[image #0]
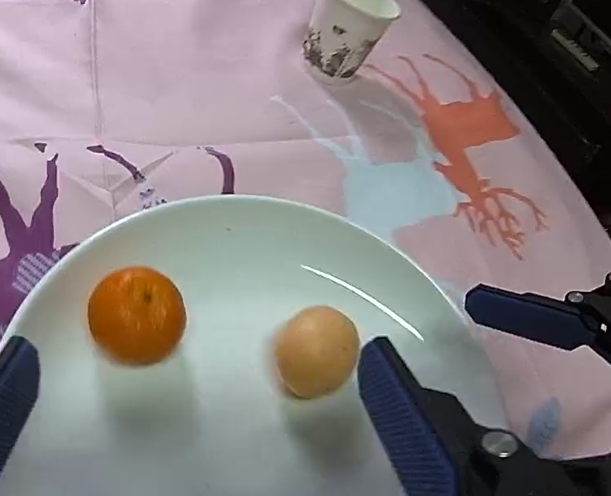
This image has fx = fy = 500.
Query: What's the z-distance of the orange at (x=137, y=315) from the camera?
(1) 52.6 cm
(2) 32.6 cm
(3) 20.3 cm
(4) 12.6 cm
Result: (3) 20.3 cm
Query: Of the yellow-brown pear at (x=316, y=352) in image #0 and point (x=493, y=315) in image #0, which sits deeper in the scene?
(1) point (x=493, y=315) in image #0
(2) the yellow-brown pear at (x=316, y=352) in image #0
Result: (2) the yellow-brown pear at (x=316, y=352) in image #0
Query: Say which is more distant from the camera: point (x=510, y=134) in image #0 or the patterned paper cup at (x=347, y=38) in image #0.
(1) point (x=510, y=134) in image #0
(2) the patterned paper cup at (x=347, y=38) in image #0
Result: (1) point (x=510, y=134) in image #0
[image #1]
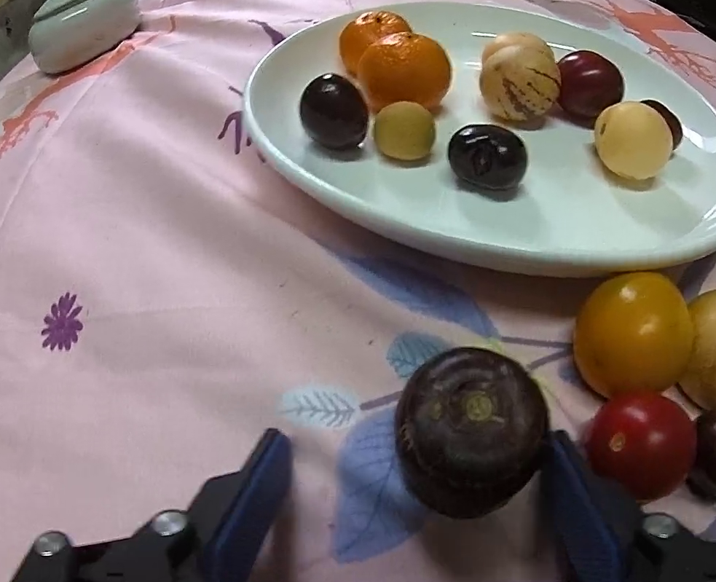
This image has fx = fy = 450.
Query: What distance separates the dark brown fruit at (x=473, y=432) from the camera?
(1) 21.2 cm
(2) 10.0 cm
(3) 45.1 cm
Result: (2) 10.0 cm
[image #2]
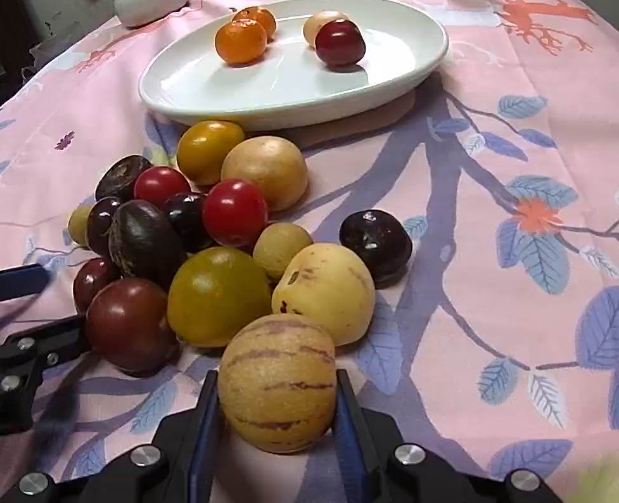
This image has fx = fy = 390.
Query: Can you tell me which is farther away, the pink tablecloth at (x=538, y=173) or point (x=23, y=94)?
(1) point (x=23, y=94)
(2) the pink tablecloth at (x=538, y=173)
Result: (1) point (x=23, y=94)
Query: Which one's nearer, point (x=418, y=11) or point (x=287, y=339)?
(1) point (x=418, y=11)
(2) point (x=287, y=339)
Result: (2) point (x=287, y=339)
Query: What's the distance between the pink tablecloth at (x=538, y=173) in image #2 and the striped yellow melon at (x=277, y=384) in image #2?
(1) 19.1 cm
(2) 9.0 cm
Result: (1) 19.1 cm
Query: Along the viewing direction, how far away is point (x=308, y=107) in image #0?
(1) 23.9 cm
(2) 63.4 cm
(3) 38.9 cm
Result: (3) 38.9 cm
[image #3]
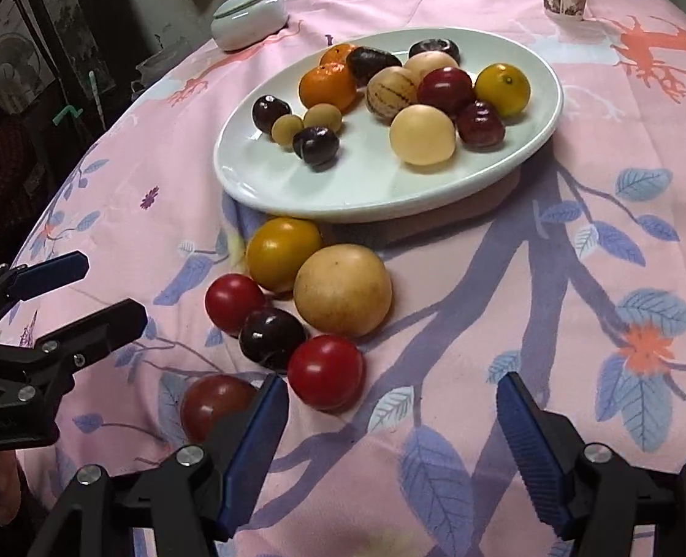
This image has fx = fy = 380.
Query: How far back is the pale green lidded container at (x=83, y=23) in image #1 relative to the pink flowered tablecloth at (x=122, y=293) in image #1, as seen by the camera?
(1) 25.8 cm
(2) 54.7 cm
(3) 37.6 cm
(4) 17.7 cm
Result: (4) 17.7 cm
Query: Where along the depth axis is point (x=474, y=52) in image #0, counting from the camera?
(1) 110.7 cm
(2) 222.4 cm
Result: (1) 110.7 cm
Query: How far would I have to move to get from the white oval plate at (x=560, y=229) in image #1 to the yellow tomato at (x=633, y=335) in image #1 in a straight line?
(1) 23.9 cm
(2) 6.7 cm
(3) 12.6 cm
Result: (2) 6.7 cm
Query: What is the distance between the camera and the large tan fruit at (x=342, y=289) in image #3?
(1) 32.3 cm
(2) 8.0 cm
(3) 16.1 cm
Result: (3) 16.1 cm
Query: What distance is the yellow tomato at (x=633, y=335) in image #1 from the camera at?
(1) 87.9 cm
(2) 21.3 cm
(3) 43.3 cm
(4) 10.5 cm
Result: (4) 10.5 cm
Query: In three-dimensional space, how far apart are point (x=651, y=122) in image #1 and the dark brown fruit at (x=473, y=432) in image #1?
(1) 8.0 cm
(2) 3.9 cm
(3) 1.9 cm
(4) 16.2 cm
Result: (4) 16.2 cm
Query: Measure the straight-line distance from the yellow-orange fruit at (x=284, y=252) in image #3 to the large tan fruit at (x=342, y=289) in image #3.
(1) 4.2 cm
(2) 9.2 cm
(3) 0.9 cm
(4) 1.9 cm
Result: (1) 4.2 cm
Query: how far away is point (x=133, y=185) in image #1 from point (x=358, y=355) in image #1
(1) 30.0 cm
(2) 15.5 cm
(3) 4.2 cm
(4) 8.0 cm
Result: (2) 15.5 cm
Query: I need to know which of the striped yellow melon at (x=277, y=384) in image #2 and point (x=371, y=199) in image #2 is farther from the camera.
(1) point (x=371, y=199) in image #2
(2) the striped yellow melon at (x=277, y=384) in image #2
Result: (1) point (x=371, y=199) in image #2
